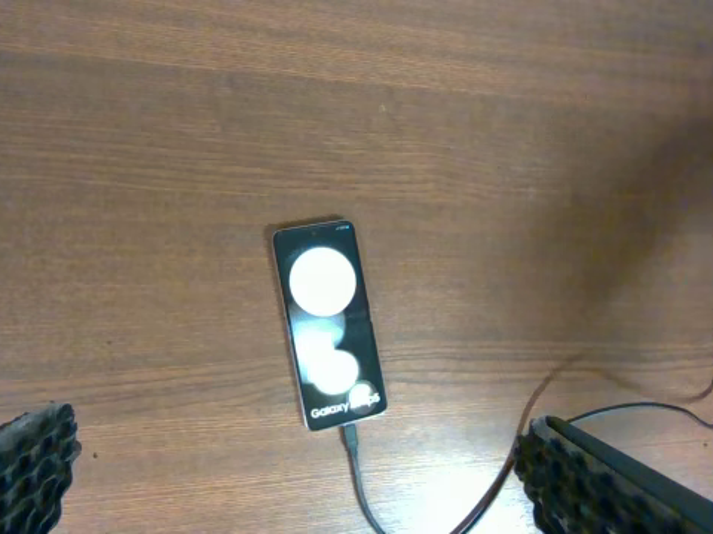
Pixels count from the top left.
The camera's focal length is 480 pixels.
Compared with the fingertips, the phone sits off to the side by 20 mm right.
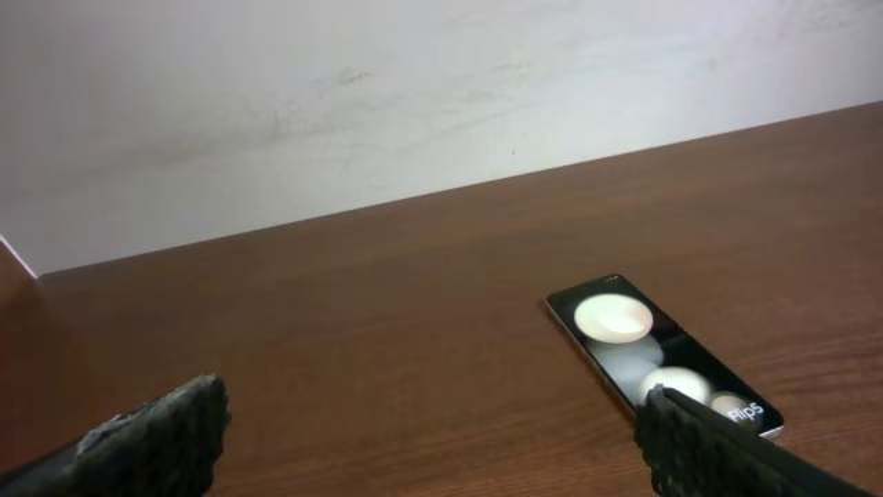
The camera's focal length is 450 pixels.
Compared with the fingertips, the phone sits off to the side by 138 mm right.
